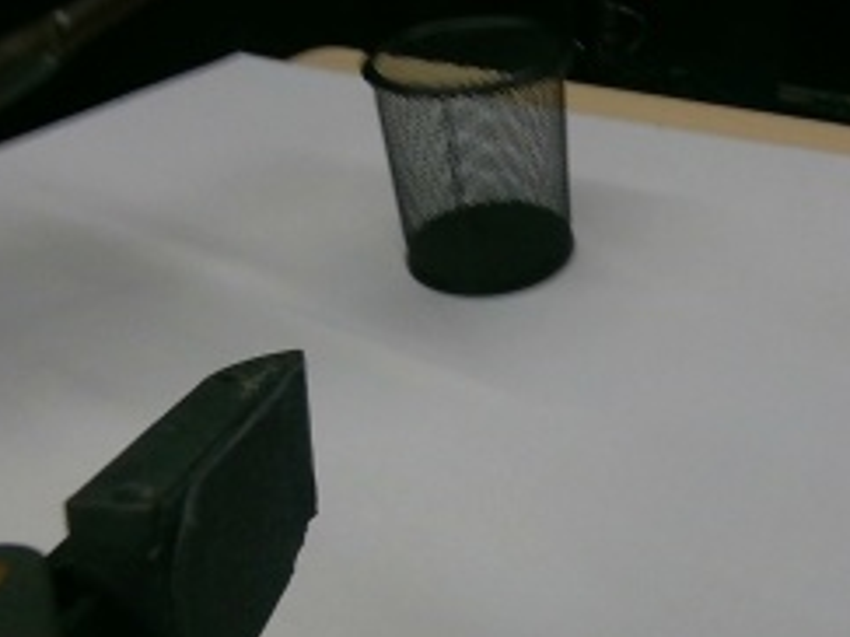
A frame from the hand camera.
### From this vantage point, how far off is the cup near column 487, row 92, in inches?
11 inches.

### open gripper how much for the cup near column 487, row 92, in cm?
7 centimetres.

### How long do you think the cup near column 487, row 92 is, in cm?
13 centimetres.

